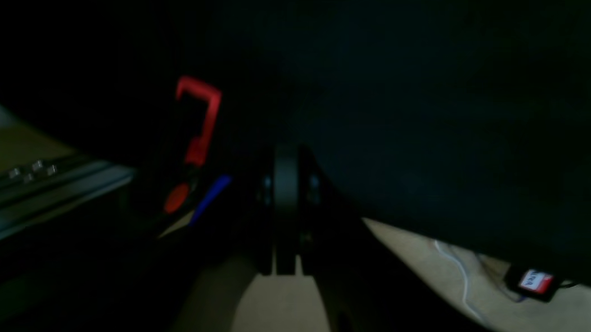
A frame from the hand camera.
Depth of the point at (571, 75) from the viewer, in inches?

5.1 in.

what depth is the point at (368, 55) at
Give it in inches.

6.2 in.

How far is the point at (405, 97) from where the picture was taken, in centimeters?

15.8 cm.

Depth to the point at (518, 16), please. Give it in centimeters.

13.0 cm.

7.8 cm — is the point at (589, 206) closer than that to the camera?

No.

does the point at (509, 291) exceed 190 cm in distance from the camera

No.

